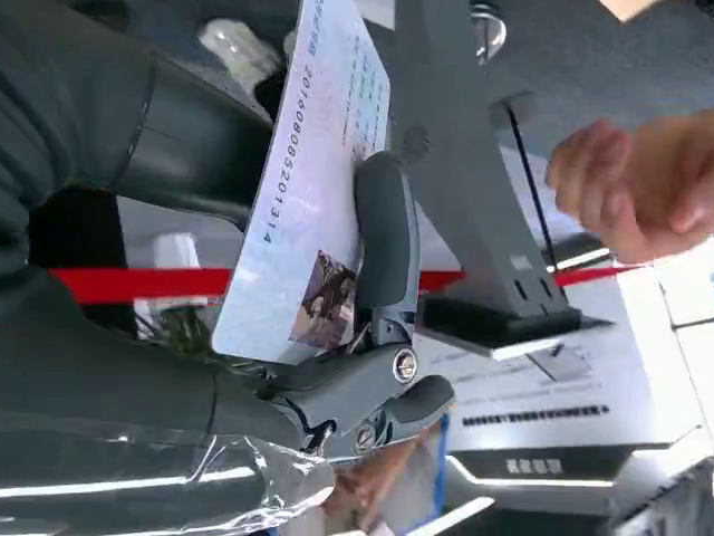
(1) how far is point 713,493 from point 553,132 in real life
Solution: 8.5 feet.
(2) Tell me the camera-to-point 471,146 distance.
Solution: 3.8 feet.
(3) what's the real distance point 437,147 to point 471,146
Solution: 0.3 feet.
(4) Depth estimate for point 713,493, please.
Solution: 10.1 feet.
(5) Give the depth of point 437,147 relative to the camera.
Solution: 3.7 feet.
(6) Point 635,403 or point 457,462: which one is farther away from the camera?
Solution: Point 457,462.
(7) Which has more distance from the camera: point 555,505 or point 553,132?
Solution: Point 555,505.
